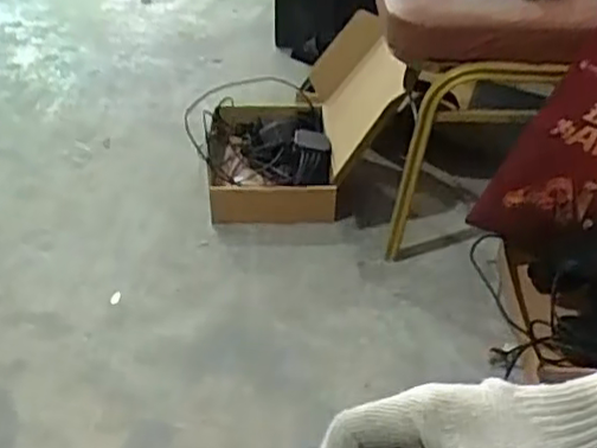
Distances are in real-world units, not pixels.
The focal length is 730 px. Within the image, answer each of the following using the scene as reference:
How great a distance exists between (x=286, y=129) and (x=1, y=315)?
0.590 m

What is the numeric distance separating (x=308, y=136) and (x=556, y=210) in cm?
45.9

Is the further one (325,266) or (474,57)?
(325,266)

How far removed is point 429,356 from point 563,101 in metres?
0.450

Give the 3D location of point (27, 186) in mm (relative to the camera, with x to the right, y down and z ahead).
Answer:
(-513, -70, 1404)

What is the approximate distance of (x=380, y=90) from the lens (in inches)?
50.20

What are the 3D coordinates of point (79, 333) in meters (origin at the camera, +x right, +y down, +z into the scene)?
(-0.348, 0.175, 1.172)

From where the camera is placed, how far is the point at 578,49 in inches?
40.95

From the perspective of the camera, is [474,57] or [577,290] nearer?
[474,57]

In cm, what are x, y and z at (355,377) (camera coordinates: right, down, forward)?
(9.0, 23.9, 113.5)

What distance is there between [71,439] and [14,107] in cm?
80.4

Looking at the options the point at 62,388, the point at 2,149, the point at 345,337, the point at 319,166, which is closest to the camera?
the point at 62,388

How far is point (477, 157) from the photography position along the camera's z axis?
1.386m

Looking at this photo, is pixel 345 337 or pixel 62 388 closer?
pixel 62 388

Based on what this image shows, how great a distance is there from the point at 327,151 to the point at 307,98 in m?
0.183

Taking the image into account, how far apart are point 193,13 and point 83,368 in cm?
93.7

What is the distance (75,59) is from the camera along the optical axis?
1.686 m

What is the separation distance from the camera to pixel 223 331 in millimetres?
1200

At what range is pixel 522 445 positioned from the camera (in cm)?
34.4

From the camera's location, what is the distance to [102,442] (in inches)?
40.62

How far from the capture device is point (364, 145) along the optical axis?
54.60 inches

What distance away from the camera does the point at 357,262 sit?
133.2cm

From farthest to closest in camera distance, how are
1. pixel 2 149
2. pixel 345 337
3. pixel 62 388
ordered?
pixel 2 149, pixel 345 337, pixel 62 388
